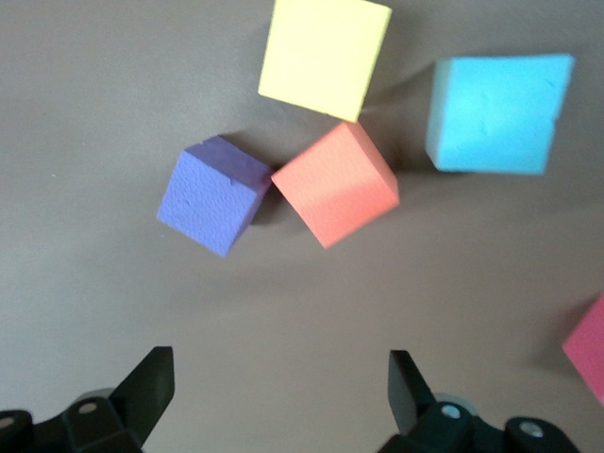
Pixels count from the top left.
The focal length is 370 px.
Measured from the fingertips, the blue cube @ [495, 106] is 7.0 in away.
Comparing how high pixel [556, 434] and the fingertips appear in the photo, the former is lower.
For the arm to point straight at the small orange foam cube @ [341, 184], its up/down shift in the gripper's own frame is 3.3 in up.
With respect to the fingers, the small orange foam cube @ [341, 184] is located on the right.
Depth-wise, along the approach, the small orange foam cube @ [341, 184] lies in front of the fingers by 3.0 in.
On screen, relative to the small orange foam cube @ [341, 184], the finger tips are lower.
